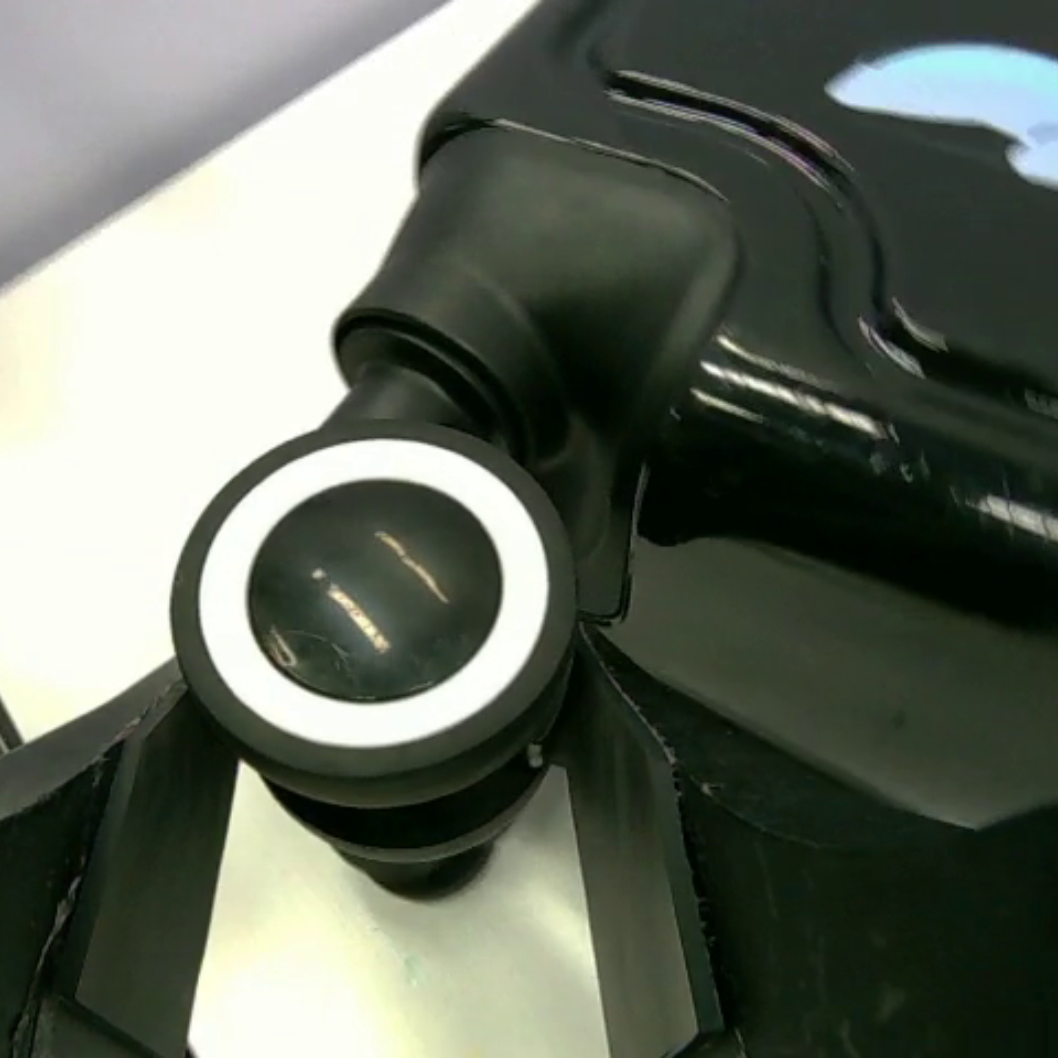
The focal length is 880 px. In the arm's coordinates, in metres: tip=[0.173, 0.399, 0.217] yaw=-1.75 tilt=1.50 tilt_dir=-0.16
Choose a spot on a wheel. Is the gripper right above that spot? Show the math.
Wheel: pixel (373, 591)
Going straight down, the gripper lands at: (401, 647)
Offset right in the image ≈ 0.005 m (measured parallel to the ground, though from here the point appears left of the landing spot)
Offset up in the image ≈ -0.011 m (measured parallel to the ground, though from here the point appears above the landing spot)
Image right, in the arm's axes = (cos(yaw), sin(yaw)) = (cos(-1.75), sin(-1.75)) = (-0.178, -0.984)
Image up, in the arm's axes = (-sin(yaw), cos(yaw)) = (0.984, -0.178)
Move = offset right * image right + offset up * image up = 0.005 * (-0.178, -0.984) + (-0.011) * (0.984, -0.178) = (-0.012, -0.003) m
Goal = tip + move = (0.173, 0.399) + (-0.012, -0.003) = (0.161, 0.396) m
Length of the move = sqrt((-0.012)^2 + (-0.003)^2) = 0.012 m
Lined up (within 0.02 m)? 0.012 < 0.02, so yes
